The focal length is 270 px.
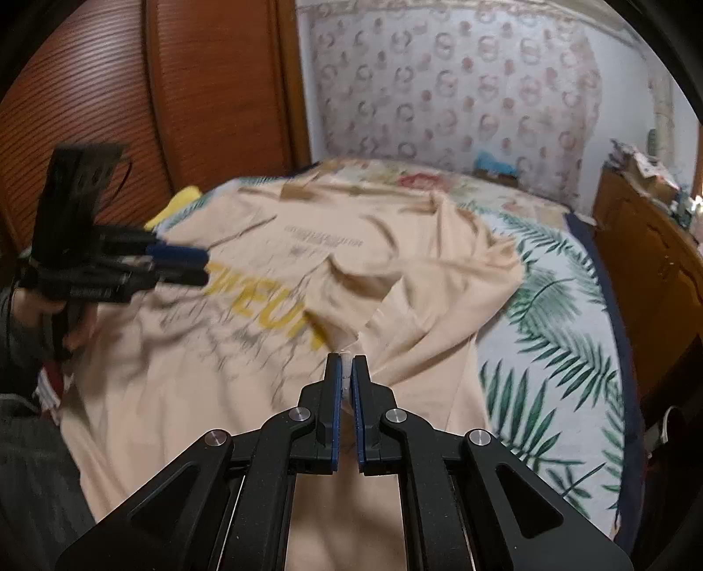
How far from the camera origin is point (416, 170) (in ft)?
4.313

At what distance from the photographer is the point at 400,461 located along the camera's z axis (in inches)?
2.38

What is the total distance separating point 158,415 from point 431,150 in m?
2.173

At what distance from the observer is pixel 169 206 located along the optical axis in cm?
60.9

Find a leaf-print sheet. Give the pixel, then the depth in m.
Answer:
(558, 334), 0.171 m

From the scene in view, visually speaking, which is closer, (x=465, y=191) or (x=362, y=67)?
(x=465, y=191)

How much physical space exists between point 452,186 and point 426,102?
3.217 ft

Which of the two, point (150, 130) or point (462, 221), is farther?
point (150, 130)

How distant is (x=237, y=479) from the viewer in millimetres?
56

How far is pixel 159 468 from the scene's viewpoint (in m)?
0.115

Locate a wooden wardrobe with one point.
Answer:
(132, 110)

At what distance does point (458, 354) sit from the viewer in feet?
0.498

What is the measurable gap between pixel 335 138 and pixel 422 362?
2.365 meters

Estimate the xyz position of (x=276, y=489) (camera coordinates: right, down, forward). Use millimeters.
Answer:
(-15, 43, 46)

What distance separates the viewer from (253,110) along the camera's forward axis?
3.317 ft

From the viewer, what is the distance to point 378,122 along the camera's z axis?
5.998 ft

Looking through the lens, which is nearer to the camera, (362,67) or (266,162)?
(266,162)

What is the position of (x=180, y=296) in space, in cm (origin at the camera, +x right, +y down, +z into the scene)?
(-16.3, 0.5, 23.6)

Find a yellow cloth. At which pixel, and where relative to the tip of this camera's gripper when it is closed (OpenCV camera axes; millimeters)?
(176, 202), offset (-464, -283, 488)

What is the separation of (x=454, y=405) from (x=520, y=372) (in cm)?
7.1
